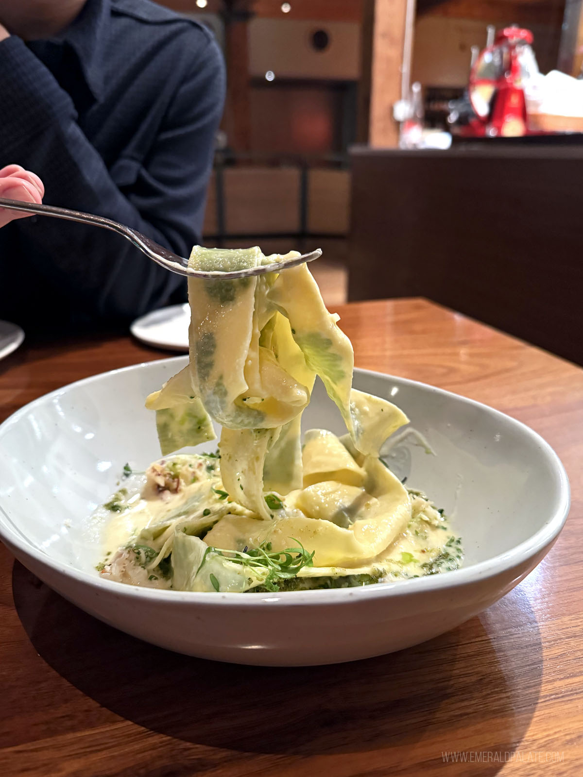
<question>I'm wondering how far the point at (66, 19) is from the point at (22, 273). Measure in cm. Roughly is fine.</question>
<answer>Looks like 23 cm.</answer>
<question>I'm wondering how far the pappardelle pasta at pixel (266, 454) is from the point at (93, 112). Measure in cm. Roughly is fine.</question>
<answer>Looks like 51 cm.</answer>
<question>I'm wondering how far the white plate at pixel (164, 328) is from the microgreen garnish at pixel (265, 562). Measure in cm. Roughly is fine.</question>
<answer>Looks like 39 cm.</answer>
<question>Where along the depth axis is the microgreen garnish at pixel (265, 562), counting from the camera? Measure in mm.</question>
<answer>Estimated at 353 mm.</answer>
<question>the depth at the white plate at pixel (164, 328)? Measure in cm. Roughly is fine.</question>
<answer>Depth: 71 cm.</answer>
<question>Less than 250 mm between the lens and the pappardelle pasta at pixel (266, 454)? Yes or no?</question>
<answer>no</answer>
